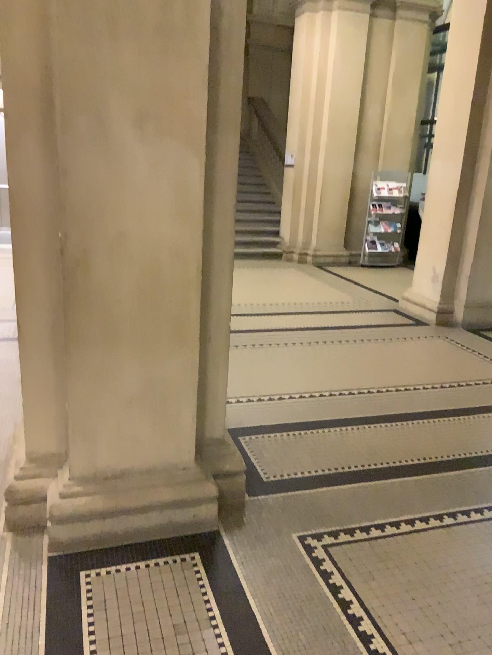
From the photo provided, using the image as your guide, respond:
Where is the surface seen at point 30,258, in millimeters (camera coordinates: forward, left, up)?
(2162, 850, 246)

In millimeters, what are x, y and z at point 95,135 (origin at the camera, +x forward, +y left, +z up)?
(1953, 538, 663)

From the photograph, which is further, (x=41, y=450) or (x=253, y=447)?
(x=253, y=447)

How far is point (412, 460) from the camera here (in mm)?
3146

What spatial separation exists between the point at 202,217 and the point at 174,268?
292mm

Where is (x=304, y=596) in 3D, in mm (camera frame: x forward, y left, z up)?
(2100, -231, -1065)

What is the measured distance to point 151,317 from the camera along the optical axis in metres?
2.20

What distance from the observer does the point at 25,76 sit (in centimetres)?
199

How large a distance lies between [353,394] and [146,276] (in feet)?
7.72

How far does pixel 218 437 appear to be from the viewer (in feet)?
8.69

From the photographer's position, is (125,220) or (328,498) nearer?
(125,220)

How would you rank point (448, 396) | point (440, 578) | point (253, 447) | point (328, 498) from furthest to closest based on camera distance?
point (448, 396)
point (253, 447)
point (328, 498)
point (440, 578)

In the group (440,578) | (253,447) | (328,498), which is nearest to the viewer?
(440,578)

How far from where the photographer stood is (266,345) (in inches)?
196

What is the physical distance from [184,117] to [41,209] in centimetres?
66

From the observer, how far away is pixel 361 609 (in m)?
2.05

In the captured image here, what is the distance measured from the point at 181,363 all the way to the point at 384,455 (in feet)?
5.06

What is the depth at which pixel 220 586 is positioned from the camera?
6.95ft

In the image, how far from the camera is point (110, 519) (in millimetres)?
2307

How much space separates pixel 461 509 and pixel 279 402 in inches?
57.6

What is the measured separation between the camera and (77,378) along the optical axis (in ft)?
7.21

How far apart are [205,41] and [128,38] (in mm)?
329

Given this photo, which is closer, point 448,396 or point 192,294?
point 192,294
